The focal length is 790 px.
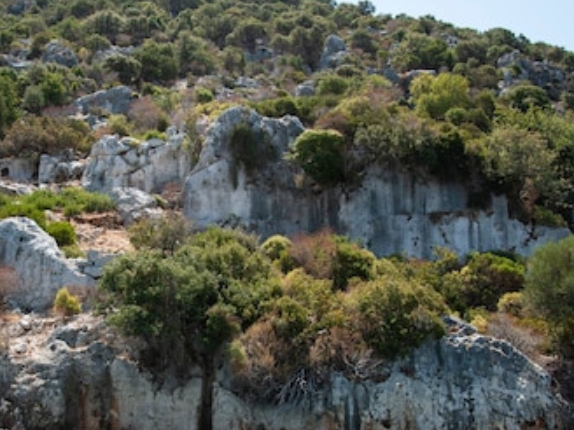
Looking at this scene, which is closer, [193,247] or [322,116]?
[193,247]

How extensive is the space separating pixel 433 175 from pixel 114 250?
67.4ft

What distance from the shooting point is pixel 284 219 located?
1894 inches

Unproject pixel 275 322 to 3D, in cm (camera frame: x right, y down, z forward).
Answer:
(-46, 434, 3182)

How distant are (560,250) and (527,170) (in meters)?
13.0

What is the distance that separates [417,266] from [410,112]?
1602 cm

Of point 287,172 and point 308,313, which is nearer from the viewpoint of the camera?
point 308,313

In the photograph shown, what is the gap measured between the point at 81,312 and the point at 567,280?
852 inches

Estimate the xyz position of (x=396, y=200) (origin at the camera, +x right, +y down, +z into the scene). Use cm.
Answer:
(648, -85, 4844)

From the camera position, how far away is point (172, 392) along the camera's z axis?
1229 inches

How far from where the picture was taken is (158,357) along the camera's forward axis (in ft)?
104

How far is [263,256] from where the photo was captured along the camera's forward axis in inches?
1457

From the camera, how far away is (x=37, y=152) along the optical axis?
56.0 m

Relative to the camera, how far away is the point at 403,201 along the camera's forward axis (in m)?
48.4

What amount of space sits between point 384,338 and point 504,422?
5.68m

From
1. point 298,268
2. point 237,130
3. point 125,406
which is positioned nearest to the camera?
point 125,406

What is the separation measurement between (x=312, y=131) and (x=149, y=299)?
20399 millimetres

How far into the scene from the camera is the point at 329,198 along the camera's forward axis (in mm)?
48940

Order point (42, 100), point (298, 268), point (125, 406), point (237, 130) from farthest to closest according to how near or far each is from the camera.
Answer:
point (42, 100) → point (237, 130) → point (298, 268) → point (125, 406)

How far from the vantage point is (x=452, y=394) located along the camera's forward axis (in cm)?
3157

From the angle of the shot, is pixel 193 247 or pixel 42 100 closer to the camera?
pixel 193 247

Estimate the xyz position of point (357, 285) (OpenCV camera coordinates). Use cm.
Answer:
(315, 320, 3586)

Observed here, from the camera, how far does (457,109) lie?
5922 centimetres
